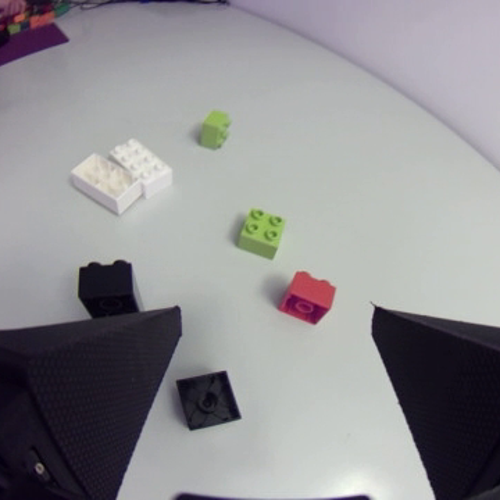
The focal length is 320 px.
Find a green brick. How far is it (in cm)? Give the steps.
Pixel: (263, 224)
Edge pixels: (254, 253), (268, 214)
Apparent size = √((268 - 254)² + (253 - 214)²) = 41 px
Real size ≈ 3.5 cm
Depth = focal length · real size / apparent size = 320 · 3.5 / 41 = 27.3 cm
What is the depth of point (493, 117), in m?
0.50
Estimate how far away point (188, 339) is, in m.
0.20
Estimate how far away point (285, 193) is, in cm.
31.5
